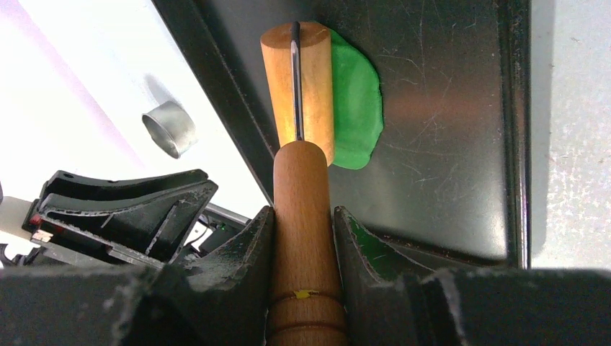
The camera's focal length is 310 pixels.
Which of the spot at 132,182 and the spot at 34,108 is the camera farther from? Answer in a sentence. -> Comparing the spot at 34,108 and the spot at 132,182, the more distant object is the spot at 34,108.
Measure the straight-line distance from the spot at 292,169 to the spot at 45,114. (Unit: millimetres) Reply in plain English. -> Straight-line distance, the spot at 292,169 to the spot at 45,114: 660 millimeters.
In three-dimensional space, how far apart are the spot at 192,250 and the spot at 213,78? (Unit: millimetres) Answer in a sentence. -> The Euclidean distance from the spot at 192,250 to the spot at 213,78 measures 356 millimeters.
Give the depth of the spot at 213,78 relative to the camera. (Unit: millimetres) Answer in a sentence. -> Measured from the camera, the spot at 213,78 is 272 millimeters away.
Where along the depth axis is the spot at 52,215, counting from the camera? (Unit: millimetres) Answer in a sentence. -> Along the camera's viewing axis, the spot at 52,215 is 207 millimeters out.
What's the range from the camera to the spot at 192,250? (Unit: millimetres) Answer in a sentence. -> The spot at 192,250 appears at a camera distance of 531 millimeters.
i need the depth for the spot at 292,169
(Unit: millimetres) Answer in a sentence. -> The distance from the camera to the spot at 292,169 is 140 millimeters.
